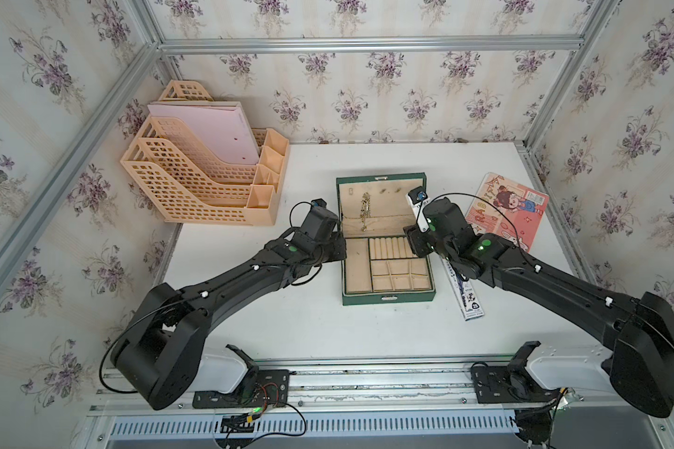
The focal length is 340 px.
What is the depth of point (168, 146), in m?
0.878
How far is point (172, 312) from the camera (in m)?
0.457
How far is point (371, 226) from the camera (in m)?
0.923
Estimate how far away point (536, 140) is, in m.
1.241
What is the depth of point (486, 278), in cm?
58.1
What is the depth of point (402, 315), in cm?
85.3
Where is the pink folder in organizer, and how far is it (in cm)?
(228, 137), 97.0 cm
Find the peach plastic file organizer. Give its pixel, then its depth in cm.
(184, 187), 87.6 cm
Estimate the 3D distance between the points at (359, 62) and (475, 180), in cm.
53.1
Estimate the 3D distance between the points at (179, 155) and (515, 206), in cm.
98.1
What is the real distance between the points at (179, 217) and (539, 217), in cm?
107.0
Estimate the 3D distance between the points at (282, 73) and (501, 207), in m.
0.795
